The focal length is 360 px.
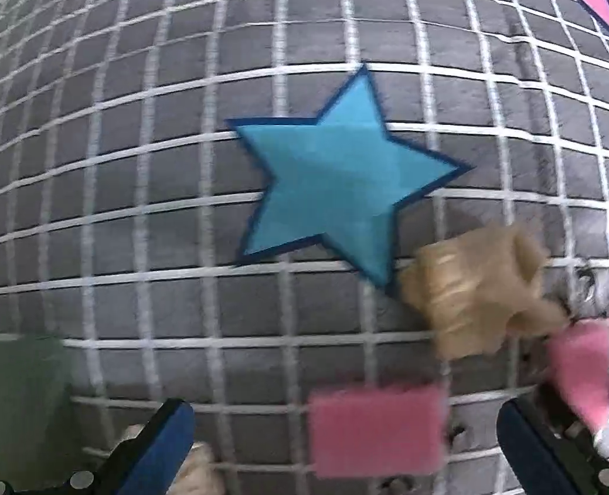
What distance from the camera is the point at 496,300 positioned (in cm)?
13.2

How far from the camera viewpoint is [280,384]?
0.603 feet

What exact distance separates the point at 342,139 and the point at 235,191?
6.4 centimetres

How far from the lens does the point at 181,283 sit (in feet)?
0.630

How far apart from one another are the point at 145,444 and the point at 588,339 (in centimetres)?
21.7

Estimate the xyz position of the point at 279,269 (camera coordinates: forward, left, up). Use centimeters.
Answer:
(18.9, 1.3, -1.1)

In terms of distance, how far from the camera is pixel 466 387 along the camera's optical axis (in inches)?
6.87

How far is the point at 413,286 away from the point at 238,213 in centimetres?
9.9

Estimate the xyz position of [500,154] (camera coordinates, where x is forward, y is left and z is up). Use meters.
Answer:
(0.182, -0.111, 0.058)

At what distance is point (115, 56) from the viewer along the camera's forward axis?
0.208 metres

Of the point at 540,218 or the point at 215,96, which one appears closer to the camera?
the point at 540,218

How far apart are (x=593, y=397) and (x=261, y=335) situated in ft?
0.636

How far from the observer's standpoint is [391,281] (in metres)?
0.183

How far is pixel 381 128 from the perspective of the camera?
18.9 cm

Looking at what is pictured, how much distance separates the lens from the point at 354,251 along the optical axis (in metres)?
0.186

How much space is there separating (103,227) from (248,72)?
0.415ft

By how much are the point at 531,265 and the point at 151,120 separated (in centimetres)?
22.4

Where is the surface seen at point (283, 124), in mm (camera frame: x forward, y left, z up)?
(194, 13, 69)

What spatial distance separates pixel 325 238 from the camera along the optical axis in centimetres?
18.8
